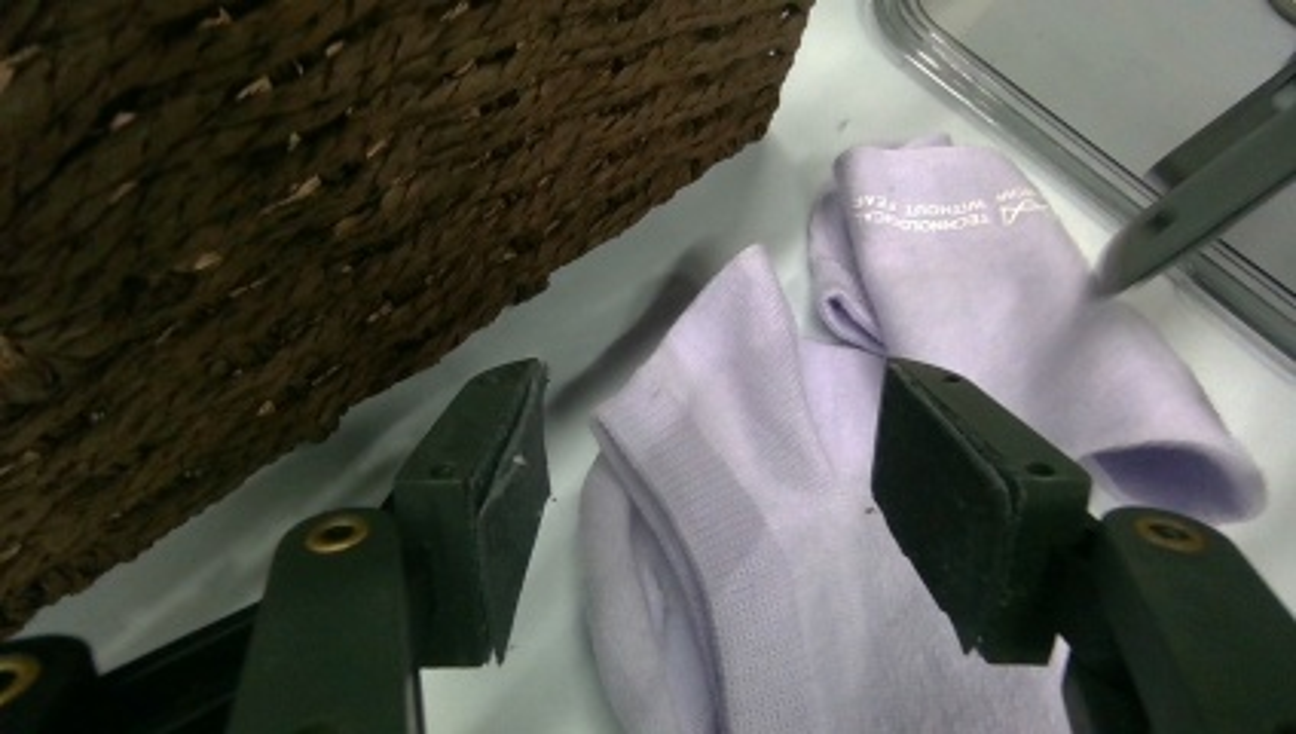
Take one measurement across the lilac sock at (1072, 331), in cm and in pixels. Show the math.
True size: about 9.0 cm
Endpoints: (829, 196), (1216, 412)
Size in pixels = sqrt((1216 - 829)^2 + (412 - 196)^2) = 443 px
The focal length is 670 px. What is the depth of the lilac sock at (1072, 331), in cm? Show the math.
Distance = focal length * true size / size in pixels = 670 * 9.0 / 443 = 13.6 cm
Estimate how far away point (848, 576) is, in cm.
11.0
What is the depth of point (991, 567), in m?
0.068
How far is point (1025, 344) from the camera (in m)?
0.139
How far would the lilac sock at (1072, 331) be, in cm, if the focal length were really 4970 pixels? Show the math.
Distance = focal length * true size / size in pixels = 4970 * 9.0 / 443 = 101.0 cm
